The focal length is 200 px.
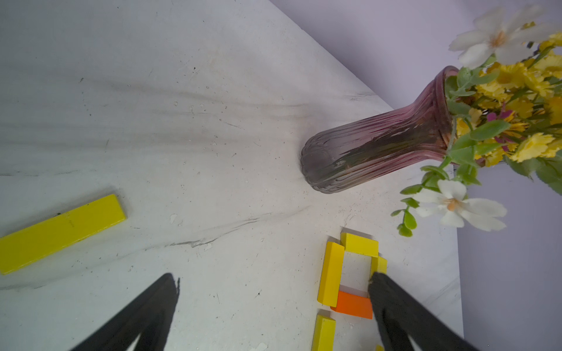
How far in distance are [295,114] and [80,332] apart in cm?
38.6

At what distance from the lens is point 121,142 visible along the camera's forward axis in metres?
0.235

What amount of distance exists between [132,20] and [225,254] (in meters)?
0.323

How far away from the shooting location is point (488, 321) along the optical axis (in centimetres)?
54.1

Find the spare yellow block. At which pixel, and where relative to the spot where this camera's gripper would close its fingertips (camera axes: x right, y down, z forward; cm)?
(60, 232), offset (-20.9, 0.4, 9.6)

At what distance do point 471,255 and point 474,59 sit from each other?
0.756 m

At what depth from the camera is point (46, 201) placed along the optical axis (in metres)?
0.196

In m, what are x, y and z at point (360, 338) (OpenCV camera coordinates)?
(0.148, 0.274, 0.348)

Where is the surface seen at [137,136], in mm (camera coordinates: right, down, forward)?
(-173, -43, 245)

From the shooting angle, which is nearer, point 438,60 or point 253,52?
point 253,52

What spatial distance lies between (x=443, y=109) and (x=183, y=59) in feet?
1.066

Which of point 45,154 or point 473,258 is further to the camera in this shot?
point 473,258

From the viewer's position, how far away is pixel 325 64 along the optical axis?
0.454 m

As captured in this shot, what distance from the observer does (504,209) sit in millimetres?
116

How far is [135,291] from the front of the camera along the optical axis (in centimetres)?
21.5

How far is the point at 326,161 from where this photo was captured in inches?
12.65

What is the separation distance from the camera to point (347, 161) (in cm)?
29.1

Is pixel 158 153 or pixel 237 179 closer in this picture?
pixel 158 153
